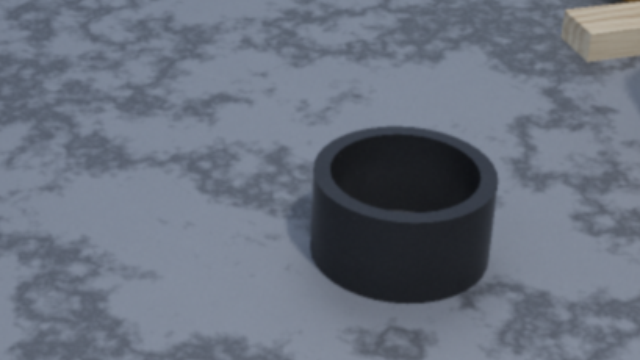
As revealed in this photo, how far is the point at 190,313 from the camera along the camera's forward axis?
0.677 metres

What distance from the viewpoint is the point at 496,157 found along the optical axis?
816 mm

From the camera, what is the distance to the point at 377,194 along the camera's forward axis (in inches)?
29.77

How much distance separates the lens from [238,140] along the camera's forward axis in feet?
2.695

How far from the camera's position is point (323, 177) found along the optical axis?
27.47 inches

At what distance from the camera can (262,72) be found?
2.939 ft

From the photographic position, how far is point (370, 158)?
74.2 centimetres

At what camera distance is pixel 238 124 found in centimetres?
83.7

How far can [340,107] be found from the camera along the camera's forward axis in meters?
0.860
